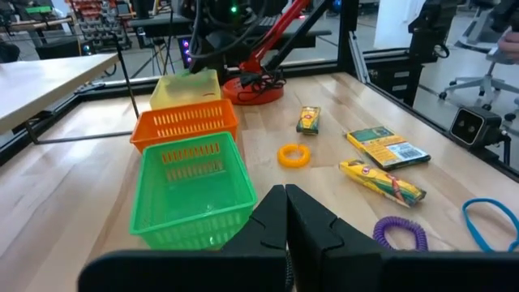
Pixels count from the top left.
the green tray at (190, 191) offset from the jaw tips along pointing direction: 20.7 cm
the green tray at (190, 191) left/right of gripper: left
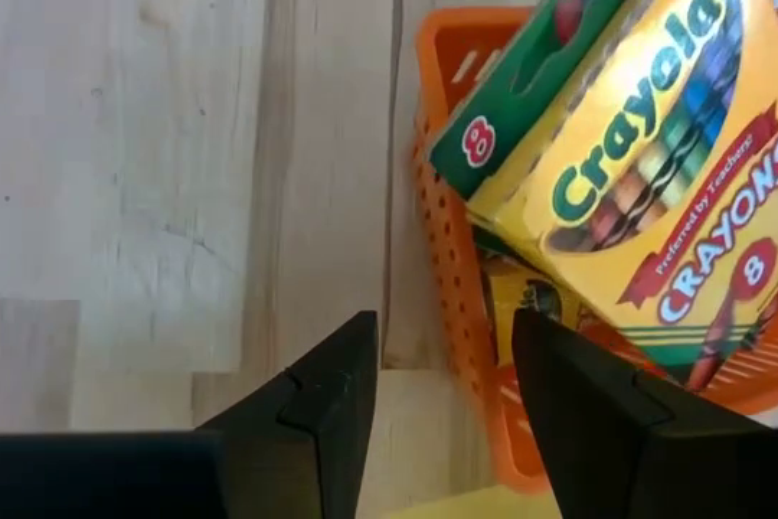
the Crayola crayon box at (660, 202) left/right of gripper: right
